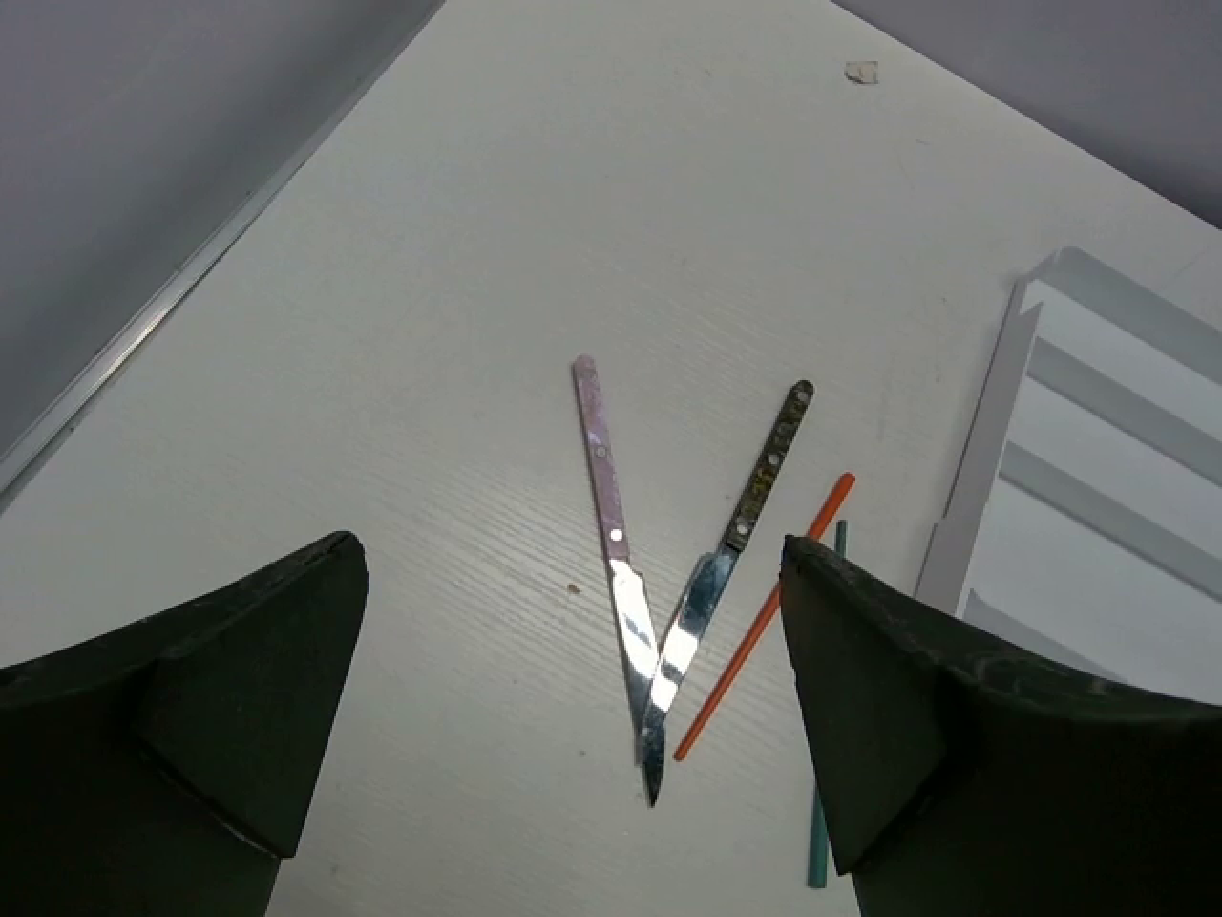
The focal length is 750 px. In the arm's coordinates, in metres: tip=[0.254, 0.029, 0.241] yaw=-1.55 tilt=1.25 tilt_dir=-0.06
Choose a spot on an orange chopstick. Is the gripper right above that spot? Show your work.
Orange chopstick: pixel (846, 482)
Where the gripper would land: (472, 663)
Offset right in the picture ≈ 0.208 m
Offset up in the picture ≈ 0.107 m
Picture right, in the arm's axes = (cos(yaw), sin(yaw)) = (cos(-1.55), sin(-1.55)) = (0.021, -1.000)
Picture up, in the arm's axes = (-sin(yaw), cos(yaw)) = (1.000, 0.021)
Move = offset right · picture right + offset up · picture up = 0.208 · (0.021, -1.000) + 0.107 · (1.000, 0.021) = (0.111, -0.206) m
Target = tip + move = (0.254, 0.029) + (0.111, -0.206) = (0.365, -0.177) m
Length of the move = √(0.111² + (-0.206)²) = 0.234 m
Lined up (within 0.02 m)? 0.234 ≥ 0.02, so no
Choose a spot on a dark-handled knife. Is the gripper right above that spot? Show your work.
Dark-handled knife: pixel (715, 568)
Where the gripper would land: (472, 663)
Offset right in the picture ≈ 0.125 m
Offset up in the picture ≈ 0.052 m
Picture right, in the arm's axes = (cos(yaw), sin(yaw)) = (cos(-1.55), sin(-1.55)) = (0.021, -1.000)
Picture up, in the arm's axes = (-sin(yaw), cos(yaw)) = (1.000, 0.021)
Move = offset right · picture right + offset up · picture up = 0.125 · (0.021, -1.000) + 0.052 · (1.000, 0.021) = (0.055, -0.124) m
Target = tip + move = (0.254, 0.029) + (0.055, -0.124) = (0.309, -0.095) m
Length of the move = √(0.055² + (-0.124)²) = 0.136 m
Lined up (within 0.02 m)? 0.136 ≥ 0.02, so no
